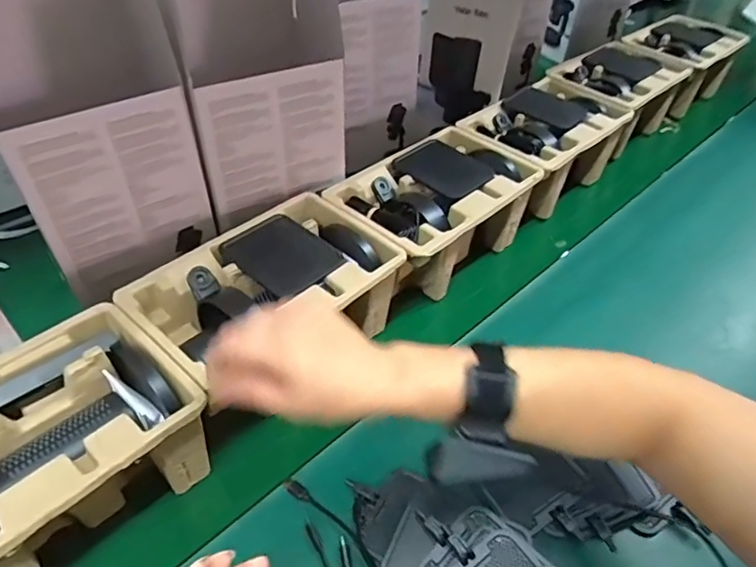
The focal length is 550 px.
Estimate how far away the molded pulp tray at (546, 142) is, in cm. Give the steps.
Edges: (532, 193), (633, 113)
Real size ≈ 18.1 cm
Size in pixels = √((633 - 532)² + (193 - 113)²) = 129 px
Depth = focal length · real size / size in pixels = 550 · 18.1 / 129 = 77.2 cm
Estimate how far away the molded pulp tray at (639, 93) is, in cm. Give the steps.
Edges: (547, 72), (691, 70)
Real size ≈ 23.5 cm
Size in pixels = √((691 - 547)² + (72 - 70)²) = 144 px
Depth = focal length · real size / size in pixels = 550 · 23.5 / 144 = 89.8 cm
